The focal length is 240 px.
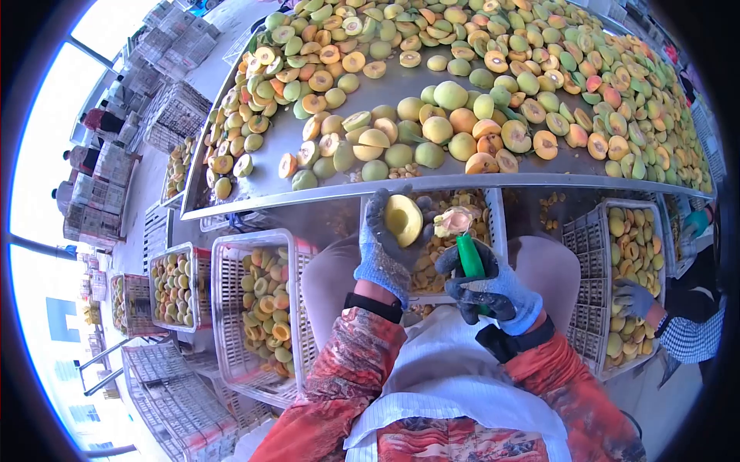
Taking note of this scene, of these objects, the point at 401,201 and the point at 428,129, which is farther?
the point at 428,129

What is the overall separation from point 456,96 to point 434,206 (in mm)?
331

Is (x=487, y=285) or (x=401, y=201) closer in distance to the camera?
(x=487, y=285)

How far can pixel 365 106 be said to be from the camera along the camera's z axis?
0.561 meters

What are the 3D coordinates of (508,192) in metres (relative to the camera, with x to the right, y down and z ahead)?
(0.472, -0.155, 0.721)

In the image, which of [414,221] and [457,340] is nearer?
[414,221]

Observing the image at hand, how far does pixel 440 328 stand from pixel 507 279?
270 millimetres

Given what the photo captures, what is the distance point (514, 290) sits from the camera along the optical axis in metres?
0.225

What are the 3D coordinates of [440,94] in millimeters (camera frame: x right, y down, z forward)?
(144, -303, 422)

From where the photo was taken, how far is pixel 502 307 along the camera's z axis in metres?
0.226

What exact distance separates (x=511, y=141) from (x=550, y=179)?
0.107m

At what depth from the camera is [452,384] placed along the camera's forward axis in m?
0.261

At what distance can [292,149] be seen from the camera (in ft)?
1.807

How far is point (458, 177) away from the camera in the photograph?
370 millimetres

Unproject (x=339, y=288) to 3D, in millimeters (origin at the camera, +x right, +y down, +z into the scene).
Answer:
(-57, 89, 400)

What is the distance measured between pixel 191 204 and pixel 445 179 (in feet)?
2.454

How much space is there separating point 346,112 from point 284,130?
0.176 meters

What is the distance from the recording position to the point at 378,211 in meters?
0.308

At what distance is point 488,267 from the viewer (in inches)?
9.69

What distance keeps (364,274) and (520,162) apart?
38.2 cm

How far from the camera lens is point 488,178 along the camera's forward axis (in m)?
0.357
